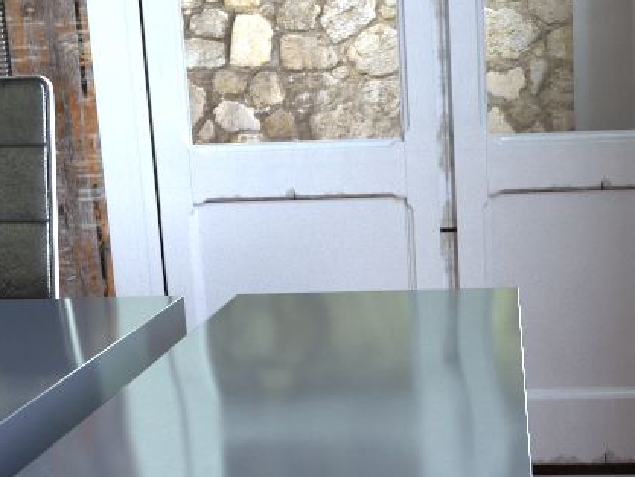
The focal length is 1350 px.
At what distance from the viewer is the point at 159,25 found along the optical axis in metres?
2.45

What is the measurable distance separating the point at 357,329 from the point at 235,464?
0.39 meters

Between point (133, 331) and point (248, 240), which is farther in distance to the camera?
point (248, 240)

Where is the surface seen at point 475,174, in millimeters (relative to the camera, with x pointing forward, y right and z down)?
(2451, 290, -117)

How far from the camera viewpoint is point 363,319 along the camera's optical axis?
171 centimetres

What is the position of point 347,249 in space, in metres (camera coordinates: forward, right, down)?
(2.54, 0.06, 0.02)

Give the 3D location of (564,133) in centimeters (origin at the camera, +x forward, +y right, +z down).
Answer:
(242, 45, -19)

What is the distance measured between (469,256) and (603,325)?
29 centimetres

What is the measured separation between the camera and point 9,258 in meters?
2.19

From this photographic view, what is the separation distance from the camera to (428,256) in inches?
98.6

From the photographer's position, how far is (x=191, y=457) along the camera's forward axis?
4.41 ft

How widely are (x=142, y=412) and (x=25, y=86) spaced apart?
88cm

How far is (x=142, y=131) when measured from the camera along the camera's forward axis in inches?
98.7

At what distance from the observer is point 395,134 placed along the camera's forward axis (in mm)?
2464

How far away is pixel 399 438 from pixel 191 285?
127 cm

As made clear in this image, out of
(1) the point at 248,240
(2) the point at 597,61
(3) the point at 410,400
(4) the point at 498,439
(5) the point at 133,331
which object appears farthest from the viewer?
(1) the point at 248,240

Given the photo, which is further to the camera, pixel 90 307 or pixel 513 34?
pixel 513 34

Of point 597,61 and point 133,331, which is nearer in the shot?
point 133,331

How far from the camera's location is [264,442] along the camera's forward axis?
137cm

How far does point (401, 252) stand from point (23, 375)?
1.06 metres

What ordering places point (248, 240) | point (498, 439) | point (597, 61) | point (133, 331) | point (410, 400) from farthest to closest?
1. point (248, 240)
2. point (597, 61)
3. point (133, 331)
4. point (410, 400)
5. point (498, 439)

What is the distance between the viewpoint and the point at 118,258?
2579 millimetres

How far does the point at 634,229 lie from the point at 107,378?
1164 mm
